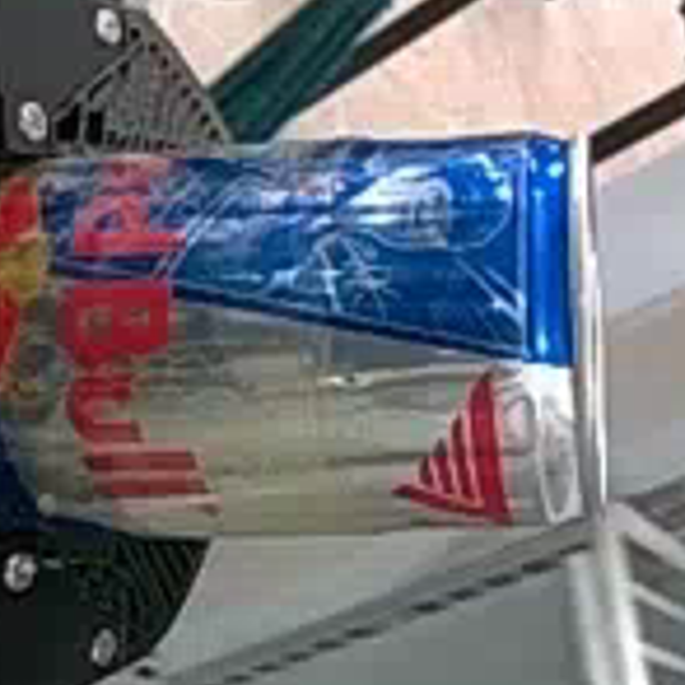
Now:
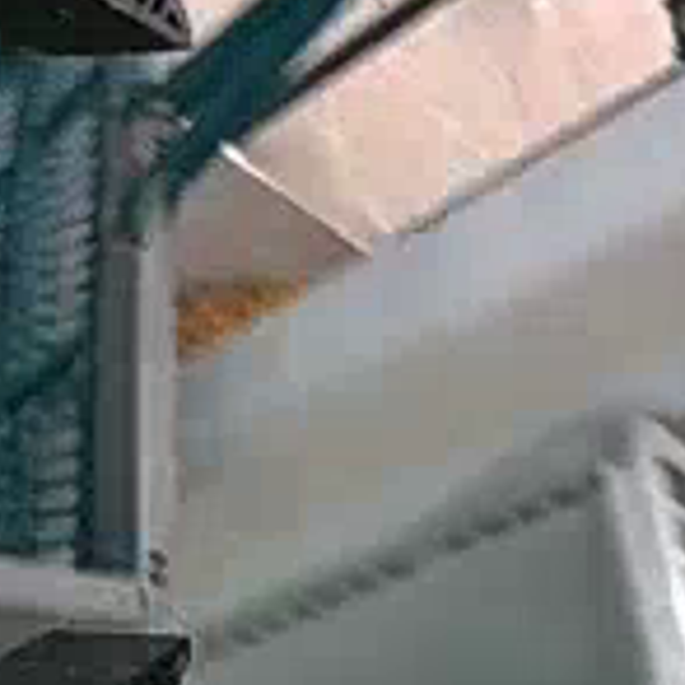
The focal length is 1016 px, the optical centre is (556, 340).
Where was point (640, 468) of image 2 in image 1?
[606, 558]
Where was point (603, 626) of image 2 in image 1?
[577, 680]
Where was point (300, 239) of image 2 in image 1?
hidden
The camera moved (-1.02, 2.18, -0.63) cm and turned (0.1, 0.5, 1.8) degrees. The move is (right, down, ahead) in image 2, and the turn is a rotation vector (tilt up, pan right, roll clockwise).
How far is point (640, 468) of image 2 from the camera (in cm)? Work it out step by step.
Match in image 1: (606, 558)
Lens distortion: small
With the camera's turn undone = (606, 558) rotated by (-0.1, -0.5, -1.8) degrees = (604, 558)
Shift in y = 558 - 468 = 90 px
Pixels from centre = 558 - 340 = 218 px
Depth = (focal length × move down - pixels from centre × move ahead) / shift = (1016 × 2.18 - 218 × (-0.63)) / 90 = (2214.88 - (-137.34)) / 90 = 2352.22 / 90 = 26.1 cm
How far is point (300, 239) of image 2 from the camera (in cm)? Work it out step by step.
Match in image 1: hidden, so can't triangulate
Depth ≈ 135.5 cm
